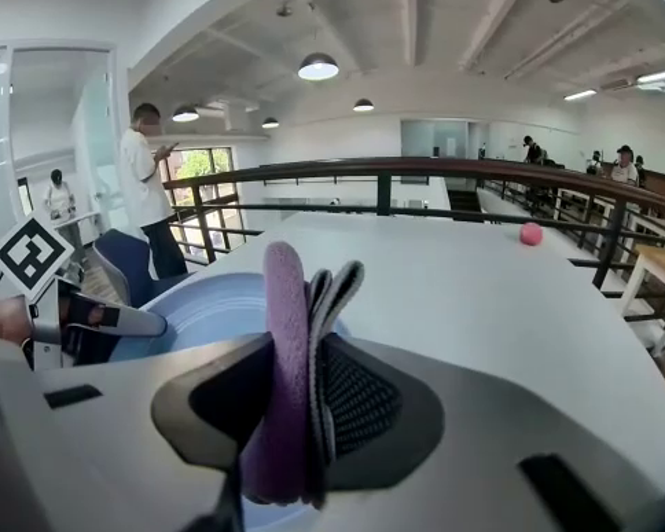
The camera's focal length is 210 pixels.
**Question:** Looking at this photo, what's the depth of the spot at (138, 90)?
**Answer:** 2232 millimeters

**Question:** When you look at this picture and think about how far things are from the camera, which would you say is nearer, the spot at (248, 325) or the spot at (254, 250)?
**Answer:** The spot at (248, 325)

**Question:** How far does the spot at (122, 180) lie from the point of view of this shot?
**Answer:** 906 millimeters

